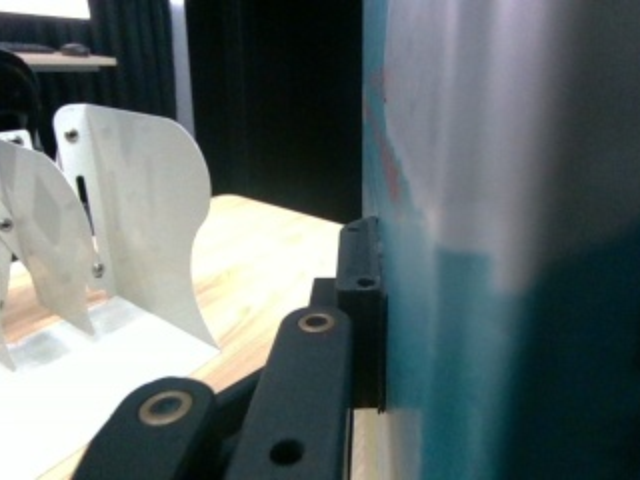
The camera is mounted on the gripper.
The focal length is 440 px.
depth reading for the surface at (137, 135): 13 in.
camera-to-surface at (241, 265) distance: 19 in.
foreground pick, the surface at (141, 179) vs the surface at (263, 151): The surface at (141, 179).
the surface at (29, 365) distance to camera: 13 in.
